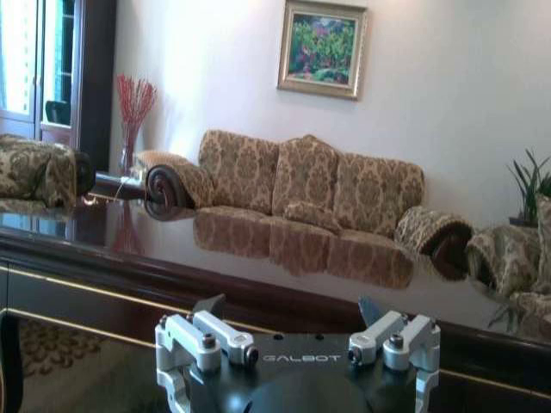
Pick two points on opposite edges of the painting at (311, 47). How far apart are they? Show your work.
Actual size ≈ 78.0 cm
Opposite edges: (282, 44), (362, 53)
Size in pixels = √((362 - 282)² + (53 - 44)²) = 81 px
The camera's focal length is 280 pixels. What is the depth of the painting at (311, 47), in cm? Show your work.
Depth = focal length × actual size / size in pixels = 280 × 78.0 / 81 = 269.6 cm
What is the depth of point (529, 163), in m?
2.60
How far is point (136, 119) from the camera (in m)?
2.86
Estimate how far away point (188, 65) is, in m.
2.93
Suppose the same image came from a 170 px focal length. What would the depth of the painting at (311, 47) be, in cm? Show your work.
Depth = focal length × actual size / size in pixels = 170 × 78.0 / 81 = 163.7 cm
